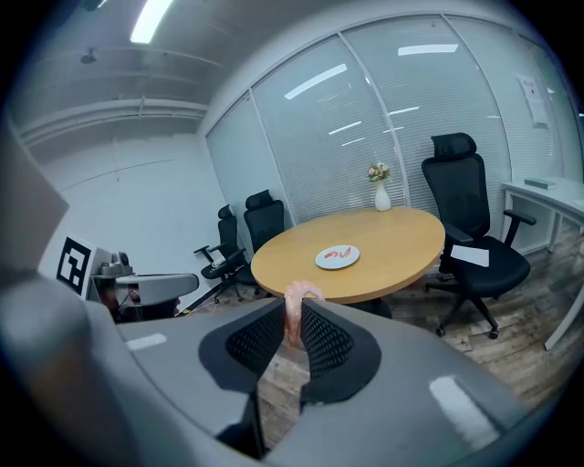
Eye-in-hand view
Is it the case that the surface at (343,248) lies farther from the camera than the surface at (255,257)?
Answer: nope
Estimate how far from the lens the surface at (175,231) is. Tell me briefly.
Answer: Approximately 1.51 metres.
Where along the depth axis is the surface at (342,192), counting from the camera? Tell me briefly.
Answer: Approximately 1.12 metres.
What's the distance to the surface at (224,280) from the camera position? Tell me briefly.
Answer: Estimated at 1.70 metres.
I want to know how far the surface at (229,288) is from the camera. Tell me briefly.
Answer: The surface at (229,288) sits about 1.85 metres away.
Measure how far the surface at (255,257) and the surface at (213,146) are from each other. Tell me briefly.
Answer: I get 2.00 metres.
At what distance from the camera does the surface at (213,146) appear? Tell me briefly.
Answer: Its depth is about 1.70 metres.
